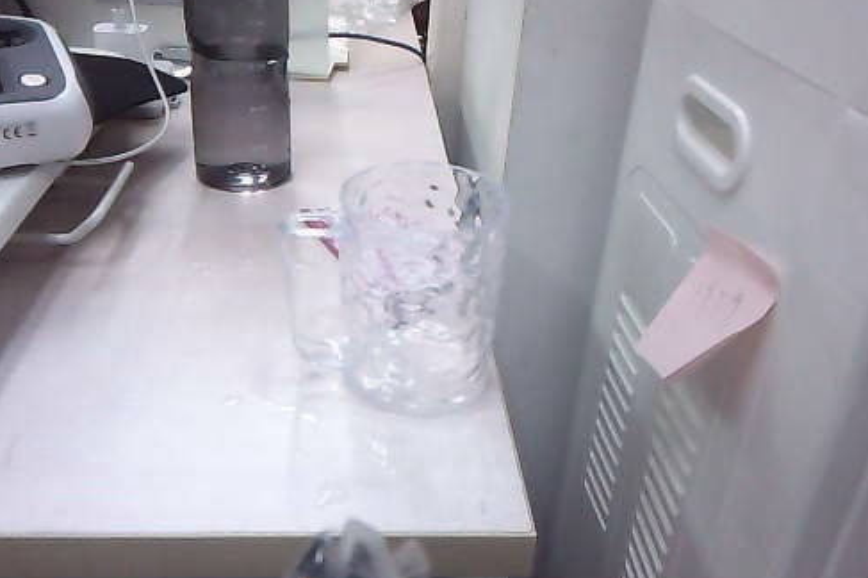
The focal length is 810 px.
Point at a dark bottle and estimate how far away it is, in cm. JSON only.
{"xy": [237, 40], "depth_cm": 54.9}
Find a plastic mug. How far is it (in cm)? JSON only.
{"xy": [414, 284], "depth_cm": 34.6}
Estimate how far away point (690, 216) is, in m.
0.44
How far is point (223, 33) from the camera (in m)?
0.55
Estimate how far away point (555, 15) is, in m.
0.53
